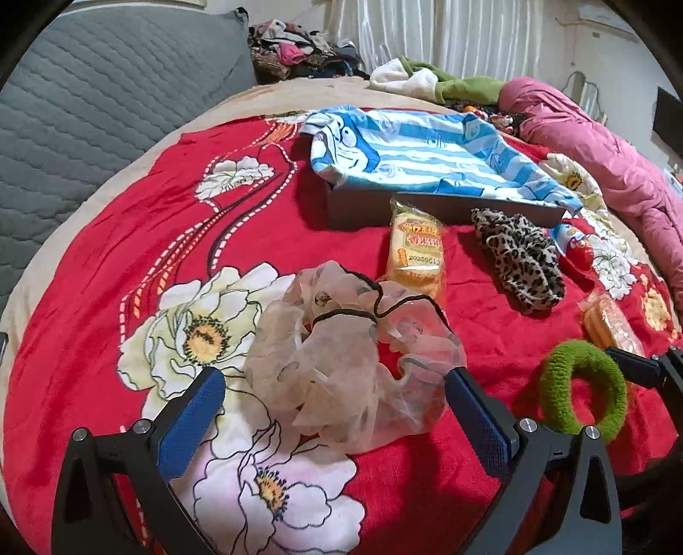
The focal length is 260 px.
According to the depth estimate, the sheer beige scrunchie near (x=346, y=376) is 95 mm from the camera.
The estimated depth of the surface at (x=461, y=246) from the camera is 211 mm.
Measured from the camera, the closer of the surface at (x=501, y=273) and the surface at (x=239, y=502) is the surface at (x=239, y=502).
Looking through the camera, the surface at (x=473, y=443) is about 78 mm away.
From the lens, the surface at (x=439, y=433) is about 112 mm away.
